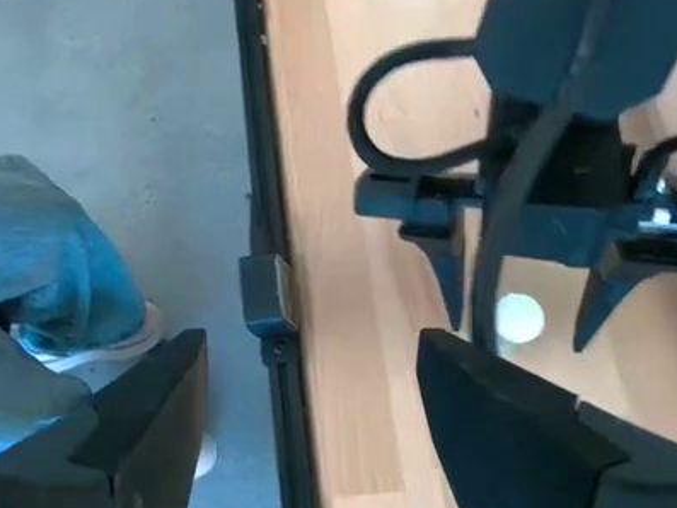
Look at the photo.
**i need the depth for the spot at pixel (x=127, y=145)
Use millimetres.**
About 1324 mm

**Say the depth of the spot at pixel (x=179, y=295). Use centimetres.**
About 119.9 cm

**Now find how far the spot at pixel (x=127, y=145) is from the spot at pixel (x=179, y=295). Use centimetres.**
About 41.6 cm

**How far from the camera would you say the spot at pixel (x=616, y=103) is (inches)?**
About 7.5 in

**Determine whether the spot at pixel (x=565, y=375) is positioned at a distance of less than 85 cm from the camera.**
Yep

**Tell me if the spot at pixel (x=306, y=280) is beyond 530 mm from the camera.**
Nope

